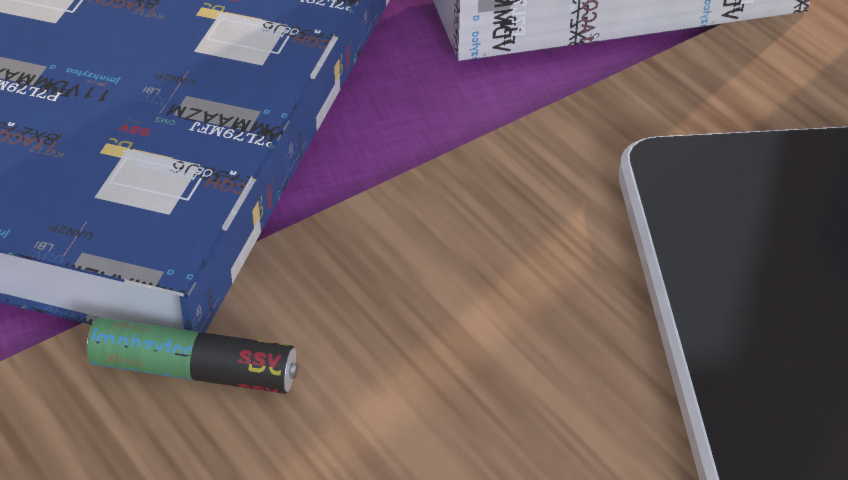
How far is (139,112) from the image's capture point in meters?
0.373

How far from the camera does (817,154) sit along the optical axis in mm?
380

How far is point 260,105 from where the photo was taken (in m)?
0.376

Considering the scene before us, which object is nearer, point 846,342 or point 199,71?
point 846,342

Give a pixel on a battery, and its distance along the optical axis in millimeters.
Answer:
(192,355), 329 millimeters

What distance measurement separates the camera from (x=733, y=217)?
0.363 meters

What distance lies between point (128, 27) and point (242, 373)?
0.114 m

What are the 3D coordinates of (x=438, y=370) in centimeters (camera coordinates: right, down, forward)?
(0.3, 2.9, 33.9)

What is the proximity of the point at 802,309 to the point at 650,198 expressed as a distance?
0.047 m

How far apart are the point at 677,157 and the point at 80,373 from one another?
0.496 ft

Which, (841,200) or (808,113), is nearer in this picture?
(841,200)

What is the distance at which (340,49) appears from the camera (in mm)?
401

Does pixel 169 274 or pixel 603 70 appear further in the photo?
pixel 603 70

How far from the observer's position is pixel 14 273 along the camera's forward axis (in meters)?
0.347

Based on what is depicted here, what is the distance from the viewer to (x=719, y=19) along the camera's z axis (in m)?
0.429

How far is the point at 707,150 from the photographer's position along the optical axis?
1.248 ft

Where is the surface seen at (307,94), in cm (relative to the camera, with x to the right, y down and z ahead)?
(-2.9, -3.6, 38.2)
